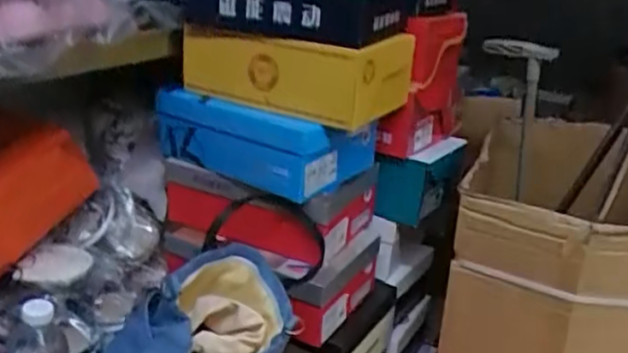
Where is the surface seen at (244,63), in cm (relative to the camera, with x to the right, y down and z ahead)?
(-11.1, -17.9, 100.7)

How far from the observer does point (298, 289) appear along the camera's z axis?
951 mm

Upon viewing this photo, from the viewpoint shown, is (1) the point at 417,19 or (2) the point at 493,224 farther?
(1) the point at 417,19

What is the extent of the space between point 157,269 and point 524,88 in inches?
31.59

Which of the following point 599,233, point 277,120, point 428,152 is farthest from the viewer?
point 428,152

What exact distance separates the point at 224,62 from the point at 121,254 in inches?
14.80

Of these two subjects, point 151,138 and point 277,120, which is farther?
point 151,138

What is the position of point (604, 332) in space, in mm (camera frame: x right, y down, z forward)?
(417, 223, 909)

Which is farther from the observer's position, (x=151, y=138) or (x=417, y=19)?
(x=151, y=138)

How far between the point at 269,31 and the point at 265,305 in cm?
41.9

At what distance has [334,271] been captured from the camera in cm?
99.2

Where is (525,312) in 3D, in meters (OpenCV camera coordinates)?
(0.315, 0.202, 0.941)

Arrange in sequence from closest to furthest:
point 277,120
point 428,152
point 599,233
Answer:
point 599,233 < point 277,120 < point 428,152

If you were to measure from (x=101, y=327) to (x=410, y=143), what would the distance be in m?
0.601

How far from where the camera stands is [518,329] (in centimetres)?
96.2

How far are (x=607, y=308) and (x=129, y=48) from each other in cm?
81.6

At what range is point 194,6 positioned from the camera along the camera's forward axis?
1.026m

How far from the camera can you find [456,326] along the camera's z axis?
102.7 centimetres

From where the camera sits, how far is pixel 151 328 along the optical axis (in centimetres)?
79.5

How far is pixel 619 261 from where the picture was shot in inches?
33.23

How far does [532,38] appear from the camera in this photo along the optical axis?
1058mm

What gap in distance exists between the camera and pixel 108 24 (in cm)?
84.6

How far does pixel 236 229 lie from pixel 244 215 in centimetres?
3.0
